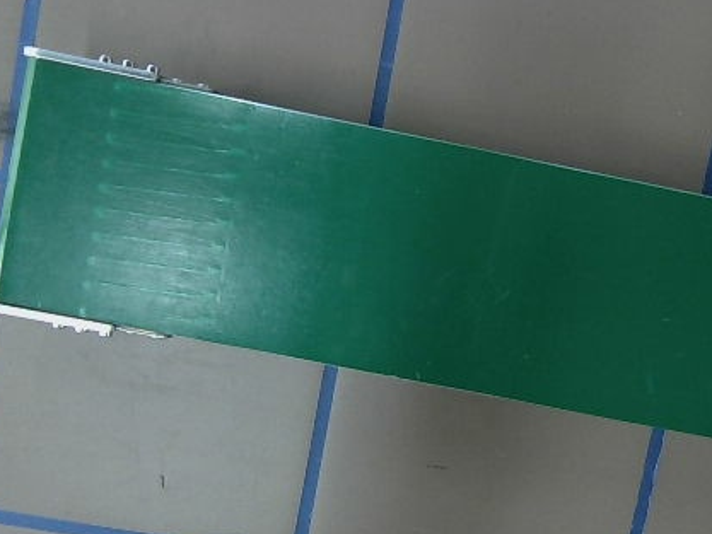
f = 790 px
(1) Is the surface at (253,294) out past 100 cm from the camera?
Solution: no
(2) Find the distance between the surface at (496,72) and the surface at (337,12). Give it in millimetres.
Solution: Straight line: 117 mm.
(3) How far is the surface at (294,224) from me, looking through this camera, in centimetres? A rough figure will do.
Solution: Close to 49 cm.
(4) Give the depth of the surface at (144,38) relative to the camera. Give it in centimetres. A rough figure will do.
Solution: Roughly 55 cm.
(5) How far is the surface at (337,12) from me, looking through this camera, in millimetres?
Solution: About 548 mm.
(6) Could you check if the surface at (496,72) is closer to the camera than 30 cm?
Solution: no
